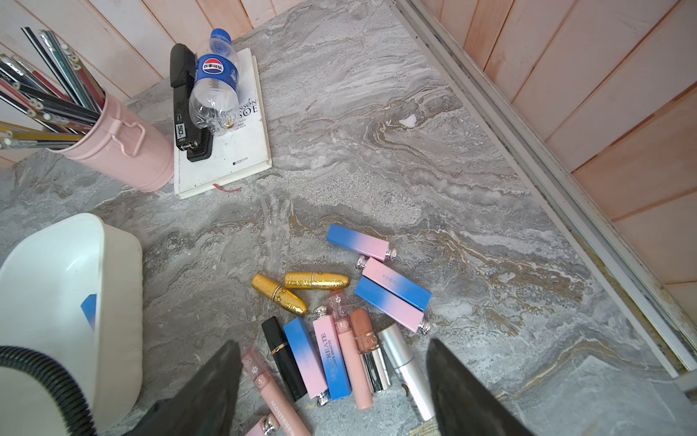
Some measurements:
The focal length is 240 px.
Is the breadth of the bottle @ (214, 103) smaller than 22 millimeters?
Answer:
Nope
